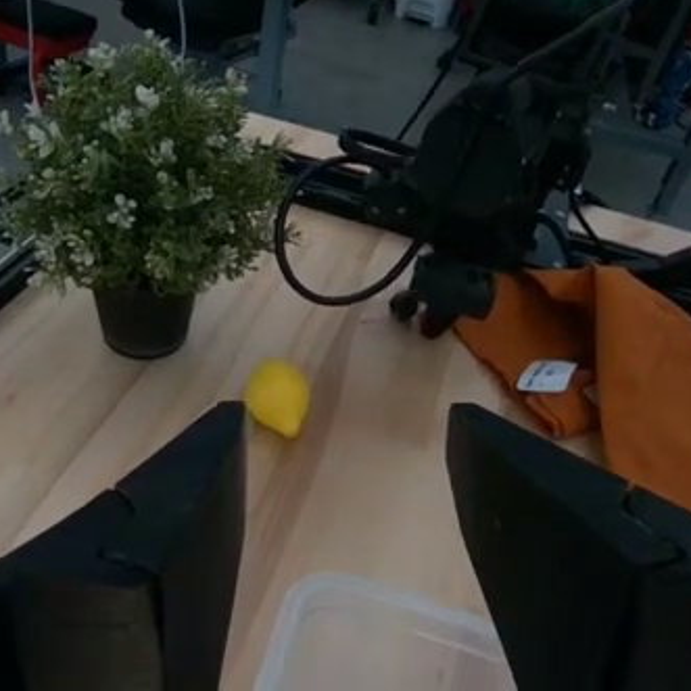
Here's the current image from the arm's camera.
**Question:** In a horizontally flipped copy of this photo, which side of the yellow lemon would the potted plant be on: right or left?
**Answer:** Right

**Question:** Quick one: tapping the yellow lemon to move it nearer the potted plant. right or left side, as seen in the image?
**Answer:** Right

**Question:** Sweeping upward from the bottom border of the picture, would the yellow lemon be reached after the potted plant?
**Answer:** No

